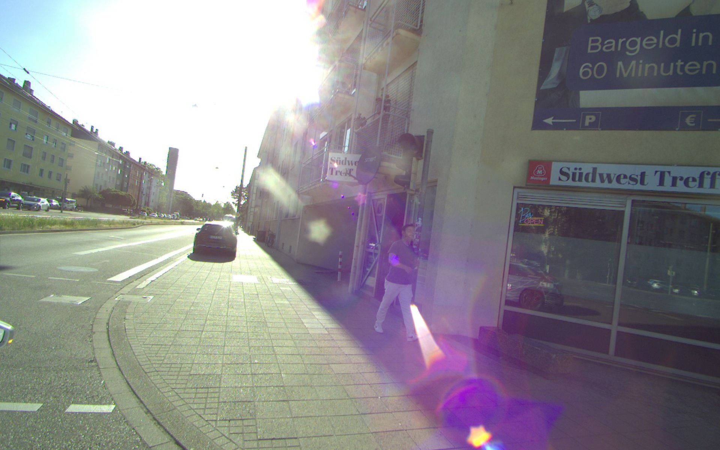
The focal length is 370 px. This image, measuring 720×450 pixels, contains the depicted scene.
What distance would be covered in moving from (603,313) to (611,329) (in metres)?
0.25

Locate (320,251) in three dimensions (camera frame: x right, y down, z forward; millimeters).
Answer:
(-2005, 743, 17770)

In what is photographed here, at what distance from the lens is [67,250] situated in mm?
11149

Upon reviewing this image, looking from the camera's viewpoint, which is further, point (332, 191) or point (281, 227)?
point (281, 227)

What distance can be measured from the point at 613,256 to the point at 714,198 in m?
1.47

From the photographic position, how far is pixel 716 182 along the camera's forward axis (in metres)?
5.19

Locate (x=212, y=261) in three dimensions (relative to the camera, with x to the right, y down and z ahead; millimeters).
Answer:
(-5761, 966, 14247)

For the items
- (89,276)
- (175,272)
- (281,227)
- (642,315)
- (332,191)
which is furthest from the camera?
(281,227)

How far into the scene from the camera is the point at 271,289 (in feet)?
30.0

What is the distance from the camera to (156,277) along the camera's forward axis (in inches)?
347

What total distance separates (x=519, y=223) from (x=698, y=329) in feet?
9.23

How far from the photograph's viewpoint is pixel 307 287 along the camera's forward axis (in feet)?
33.4

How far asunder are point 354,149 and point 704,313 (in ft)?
24.4

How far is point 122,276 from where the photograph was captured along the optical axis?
326 inches

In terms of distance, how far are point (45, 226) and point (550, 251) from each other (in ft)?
63.3

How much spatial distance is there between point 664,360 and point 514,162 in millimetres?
3610

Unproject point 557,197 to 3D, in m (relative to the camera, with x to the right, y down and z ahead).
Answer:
(3.23, -0.59, 6.12)

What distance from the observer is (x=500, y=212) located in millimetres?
6472

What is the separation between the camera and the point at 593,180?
19.1ft

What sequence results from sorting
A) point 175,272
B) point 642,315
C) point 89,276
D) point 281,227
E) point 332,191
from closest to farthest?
point 642,315
point 89,276
point 175,272
point 332,191
point 281,227

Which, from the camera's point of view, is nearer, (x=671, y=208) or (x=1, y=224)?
(x=671, y=208)

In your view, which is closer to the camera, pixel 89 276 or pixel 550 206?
pixel 550 206

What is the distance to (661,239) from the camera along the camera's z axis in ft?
31.8
